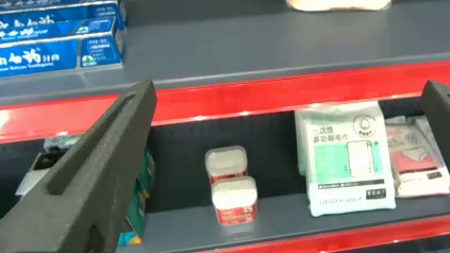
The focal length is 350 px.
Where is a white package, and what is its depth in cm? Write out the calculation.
Location: (344, 156)
Endpoints: (303, 163), (387, 154)
Span in the image = sqrt((387 - 303)^2 + (163 - 154)^2) = 84 px
Real span ≈ 17.8 cm
Distance = focal length * real span / span in the image = 350 * 17.8 / 84 = 74.2 cm
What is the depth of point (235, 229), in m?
0.697
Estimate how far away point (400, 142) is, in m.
0.801
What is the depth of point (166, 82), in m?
0.386
